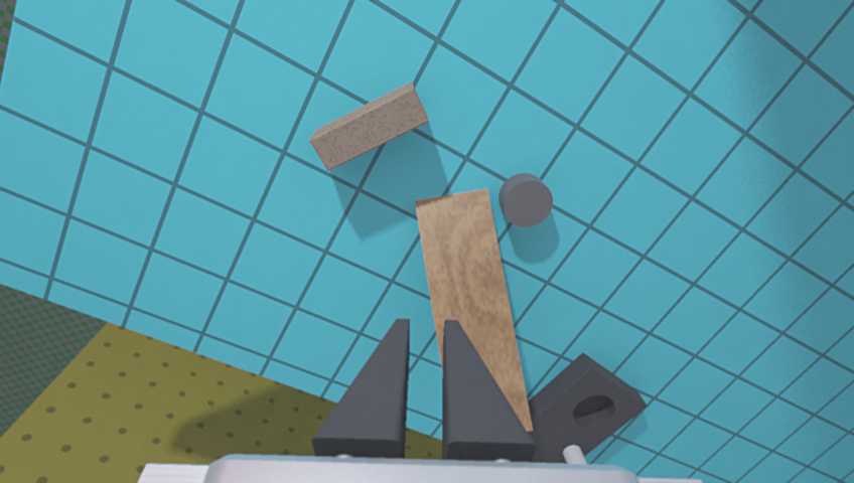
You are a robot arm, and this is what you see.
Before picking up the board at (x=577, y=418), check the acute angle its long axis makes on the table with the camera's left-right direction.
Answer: 51°
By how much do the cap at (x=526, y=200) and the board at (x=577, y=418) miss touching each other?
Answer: 5 inches
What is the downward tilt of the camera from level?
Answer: 64°
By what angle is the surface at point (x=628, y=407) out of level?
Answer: 0°
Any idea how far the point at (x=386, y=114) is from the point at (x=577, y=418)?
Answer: 11 inches
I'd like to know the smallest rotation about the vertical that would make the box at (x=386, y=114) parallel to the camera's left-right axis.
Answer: 25°
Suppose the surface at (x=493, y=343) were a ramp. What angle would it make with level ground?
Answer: 34°
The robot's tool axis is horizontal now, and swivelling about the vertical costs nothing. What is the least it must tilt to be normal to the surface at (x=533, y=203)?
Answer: 90°
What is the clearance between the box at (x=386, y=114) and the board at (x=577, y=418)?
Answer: 8 inches
